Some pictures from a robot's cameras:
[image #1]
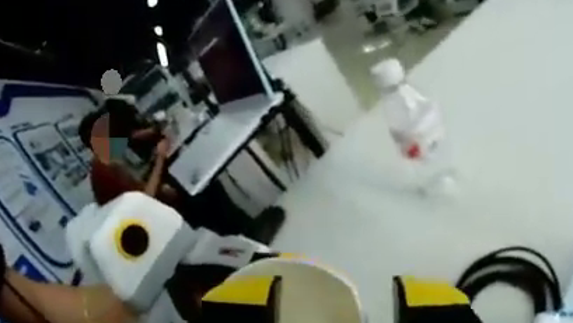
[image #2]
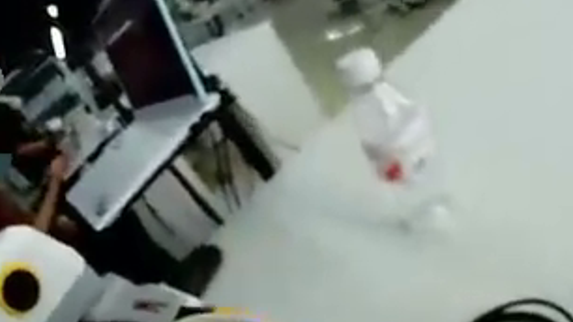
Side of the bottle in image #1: right.
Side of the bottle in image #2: right.
